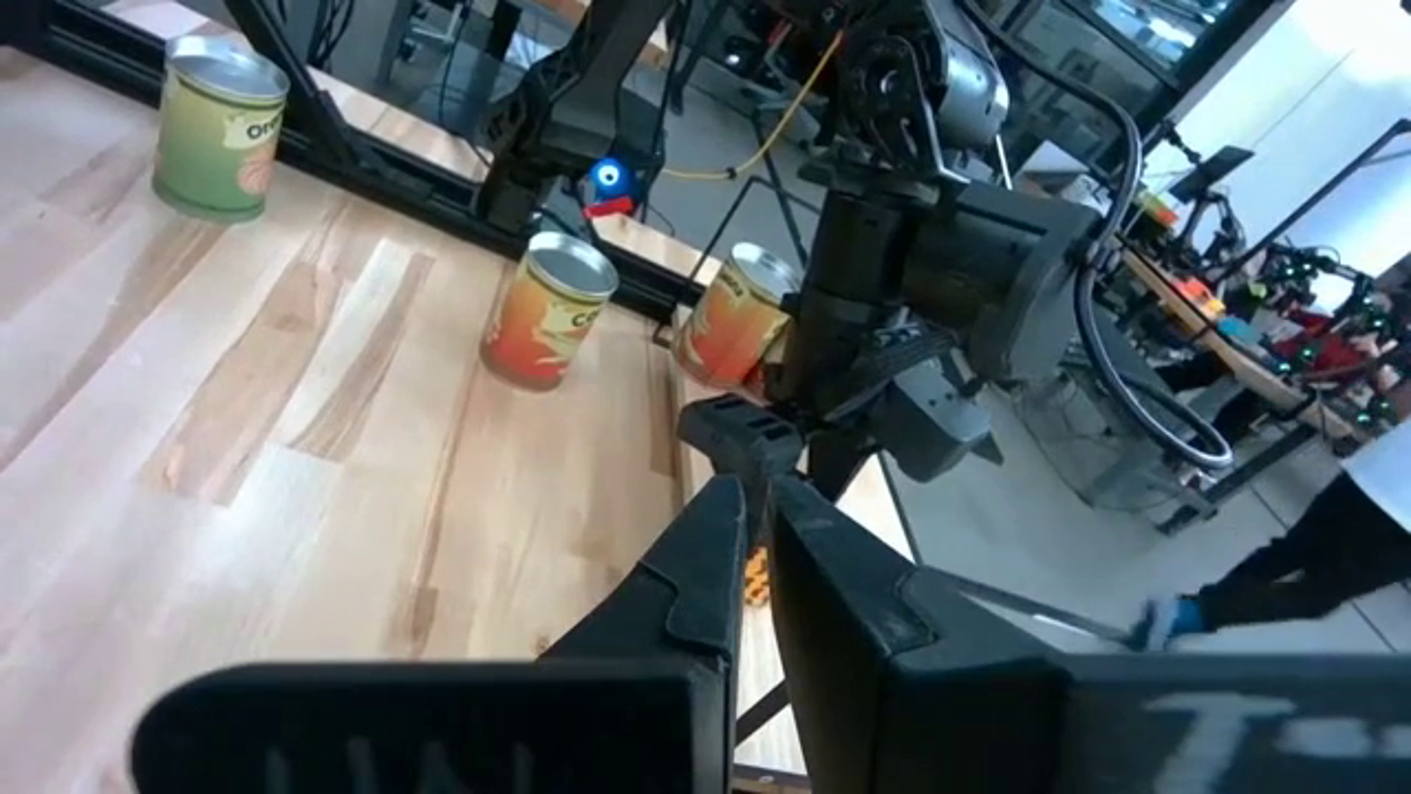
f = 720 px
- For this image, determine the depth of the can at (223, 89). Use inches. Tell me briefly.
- Roughly 17.5 inches from the viewpoint.
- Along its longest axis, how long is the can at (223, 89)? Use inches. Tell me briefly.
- Probably 4.7 inches.
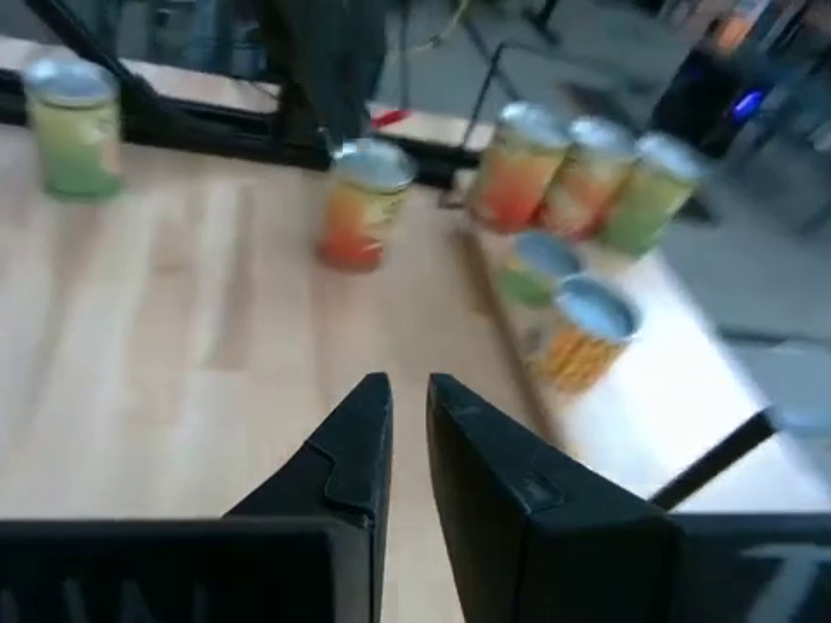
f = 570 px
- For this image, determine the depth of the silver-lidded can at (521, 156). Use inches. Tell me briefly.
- Roughly 19.0 inches from the viewpoint.
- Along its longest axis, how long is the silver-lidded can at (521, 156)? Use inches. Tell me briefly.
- Probably 4.6 inches.
